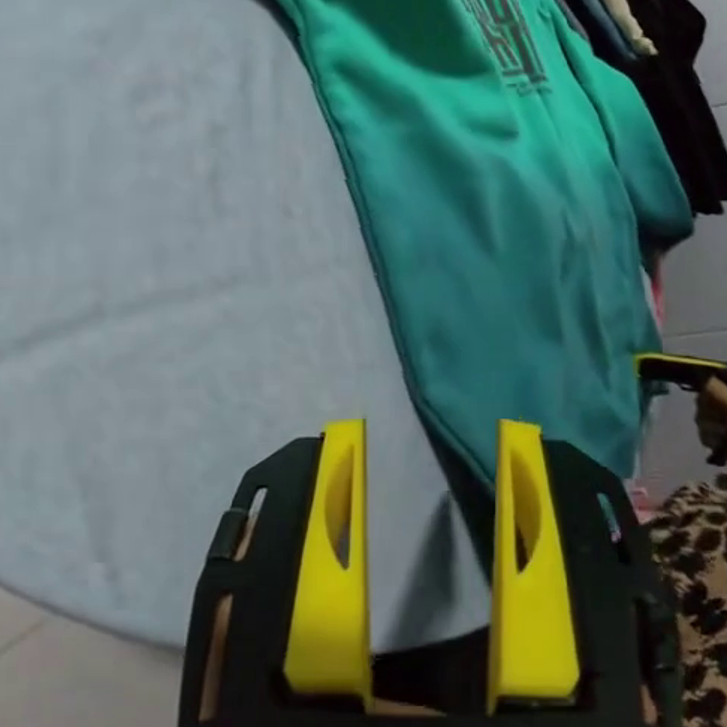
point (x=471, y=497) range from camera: 25.5cm.
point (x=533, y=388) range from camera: 28.0cm.
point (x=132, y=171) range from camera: 14.7cm.
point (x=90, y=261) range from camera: 13.6cm.
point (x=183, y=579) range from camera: 13.3cm.
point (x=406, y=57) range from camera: 25.3cm.
